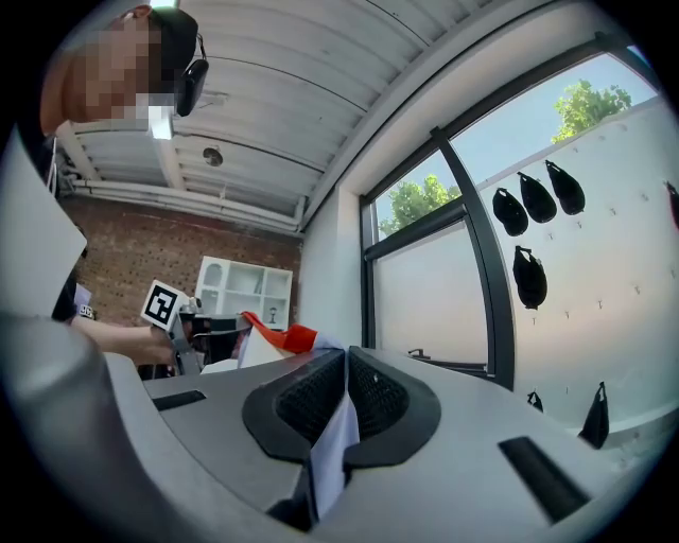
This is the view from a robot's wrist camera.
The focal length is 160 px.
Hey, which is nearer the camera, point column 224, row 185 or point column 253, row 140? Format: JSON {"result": "point column 253, row 140"}
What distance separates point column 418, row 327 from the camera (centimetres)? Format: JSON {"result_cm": 87.9}
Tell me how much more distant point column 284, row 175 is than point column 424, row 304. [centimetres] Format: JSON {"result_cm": 77.5}
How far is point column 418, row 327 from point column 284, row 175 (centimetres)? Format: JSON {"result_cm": 201.4}
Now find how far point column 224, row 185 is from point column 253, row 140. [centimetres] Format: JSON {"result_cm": 83.2}
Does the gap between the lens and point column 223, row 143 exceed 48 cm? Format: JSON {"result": true}
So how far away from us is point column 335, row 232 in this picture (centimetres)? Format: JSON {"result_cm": 134.3}
